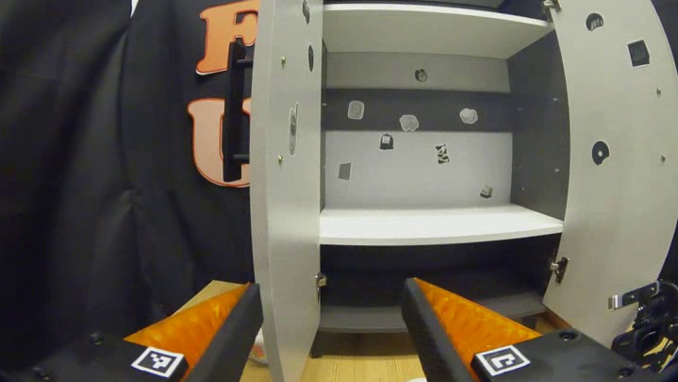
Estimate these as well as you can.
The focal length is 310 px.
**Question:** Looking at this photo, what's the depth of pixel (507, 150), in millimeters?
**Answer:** 683 mm

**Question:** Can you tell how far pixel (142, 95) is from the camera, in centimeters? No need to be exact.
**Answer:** 78 cm

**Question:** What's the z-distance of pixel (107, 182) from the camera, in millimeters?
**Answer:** 713 mm

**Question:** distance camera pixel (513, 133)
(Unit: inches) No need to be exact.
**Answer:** 26 in

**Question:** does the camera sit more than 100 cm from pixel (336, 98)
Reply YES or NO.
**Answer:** NO

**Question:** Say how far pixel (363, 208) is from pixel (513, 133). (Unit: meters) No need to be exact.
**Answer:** 0.44 m

